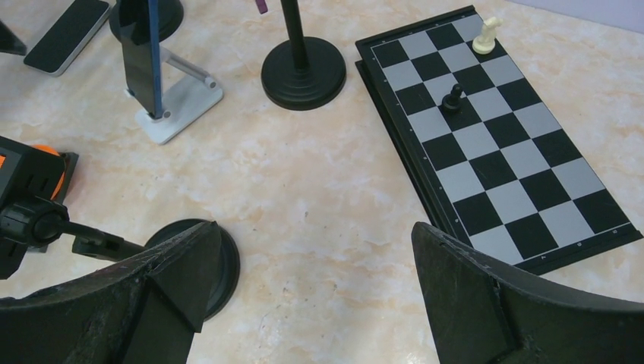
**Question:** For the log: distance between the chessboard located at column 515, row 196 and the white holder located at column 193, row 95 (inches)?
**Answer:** Around 15.9 in.

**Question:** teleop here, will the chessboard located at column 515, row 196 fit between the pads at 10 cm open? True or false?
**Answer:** False.

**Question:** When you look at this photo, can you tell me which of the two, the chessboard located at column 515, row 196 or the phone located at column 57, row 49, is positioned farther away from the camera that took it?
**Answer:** The phone.

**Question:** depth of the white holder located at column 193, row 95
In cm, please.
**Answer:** Around 43.9 cm.

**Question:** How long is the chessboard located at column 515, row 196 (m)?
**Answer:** Around 0.315 m.

